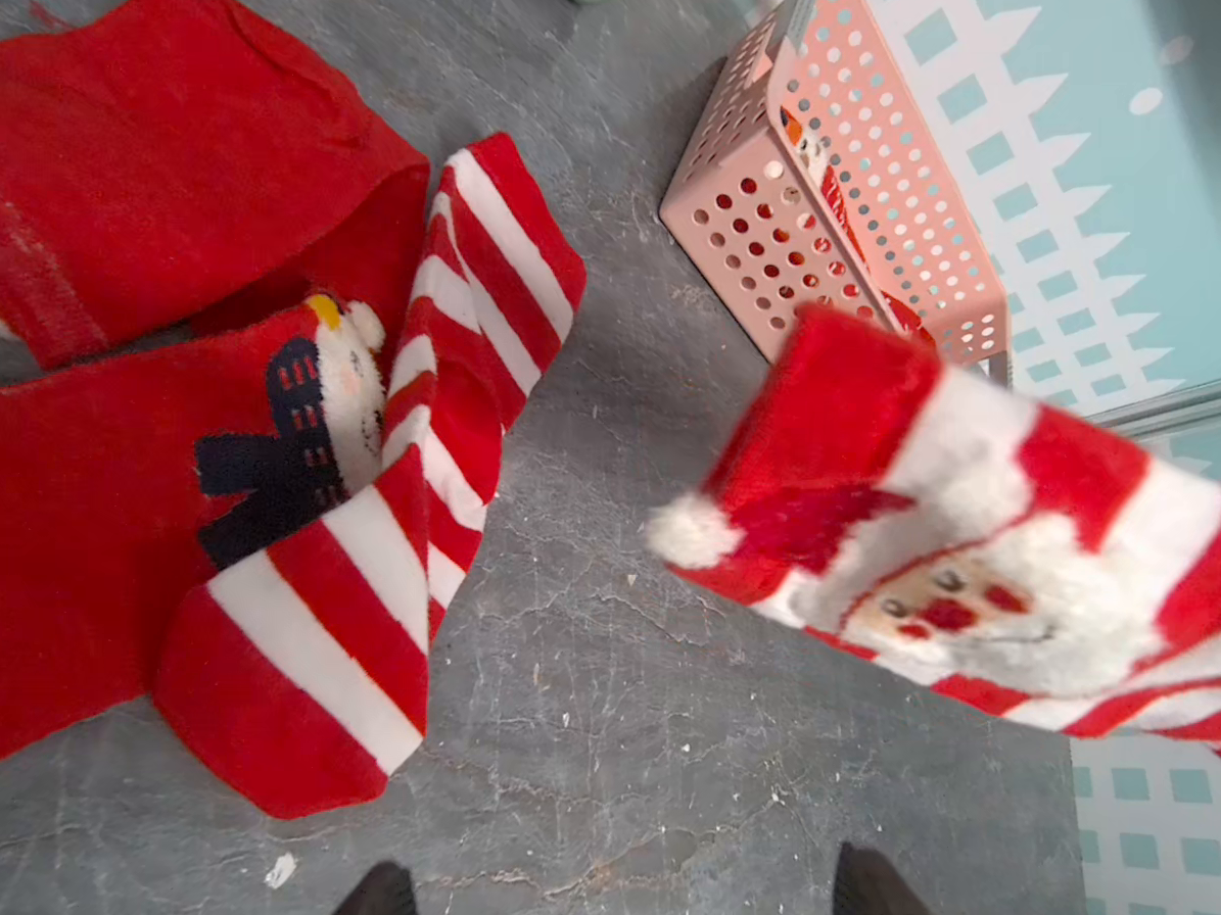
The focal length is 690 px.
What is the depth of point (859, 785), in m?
0.406
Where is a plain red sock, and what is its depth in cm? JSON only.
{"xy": [86, 154], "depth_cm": 17.2}
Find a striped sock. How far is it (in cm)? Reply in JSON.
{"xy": [351, 602], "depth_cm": 18.2}
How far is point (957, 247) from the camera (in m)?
0.534
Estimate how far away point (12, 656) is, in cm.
15.3
